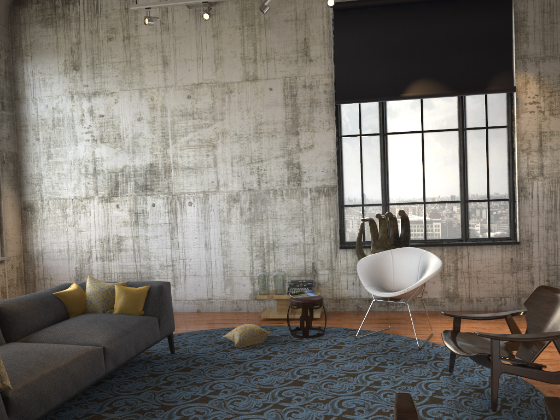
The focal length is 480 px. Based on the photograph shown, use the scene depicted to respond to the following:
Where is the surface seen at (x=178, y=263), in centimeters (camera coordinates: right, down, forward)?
(-159, 60, 759)

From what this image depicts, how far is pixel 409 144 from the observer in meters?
7.09

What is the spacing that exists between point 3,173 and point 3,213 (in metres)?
0.63

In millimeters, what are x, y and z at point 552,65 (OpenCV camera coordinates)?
(3748, -2204, 6664)

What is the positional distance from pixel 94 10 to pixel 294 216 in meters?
4.53

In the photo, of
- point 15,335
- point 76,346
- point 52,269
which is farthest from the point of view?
point 52,269

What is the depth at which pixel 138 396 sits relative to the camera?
4164mm

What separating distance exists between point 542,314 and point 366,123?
3.91m

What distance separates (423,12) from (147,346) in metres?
5.76

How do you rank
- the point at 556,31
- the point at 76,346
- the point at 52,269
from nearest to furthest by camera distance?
the point at 76,346
the point at 556,31
the point at 52,269

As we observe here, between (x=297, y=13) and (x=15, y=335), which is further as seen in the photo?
(x=297, y=13)

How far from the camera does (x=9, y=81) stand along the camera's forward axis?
7795 mm

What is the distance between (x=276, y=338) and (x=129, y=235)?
3.22 meters

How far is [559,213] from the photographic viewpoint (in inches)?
265

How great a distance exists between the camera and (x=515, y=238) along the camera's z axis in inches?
271

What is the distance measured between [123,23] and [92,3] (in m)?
0.61

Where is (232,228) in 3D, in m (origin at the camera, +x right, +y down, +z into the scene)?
(-0.73, 0.04, 7.43)

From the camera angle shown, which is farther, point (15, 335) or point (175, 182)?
point (175, 182)

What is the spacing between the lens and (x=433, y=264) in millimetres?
5444

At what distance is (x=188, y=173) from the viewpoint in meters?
7.50

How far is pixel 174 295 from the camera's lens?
25.0 feet

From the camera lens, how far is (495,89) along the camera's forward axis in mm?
6655
